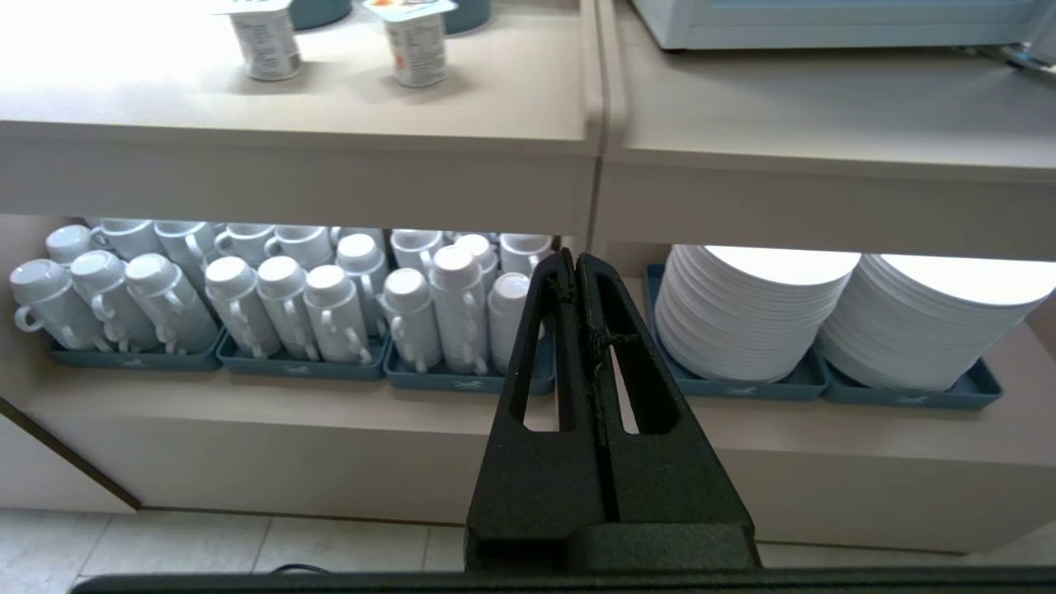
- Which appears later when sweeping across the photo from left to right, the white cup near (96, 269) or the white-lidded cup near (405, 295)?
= the white-lidded cup
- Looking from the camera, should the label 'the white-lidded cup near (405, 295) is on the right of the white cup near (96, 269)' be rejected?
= no
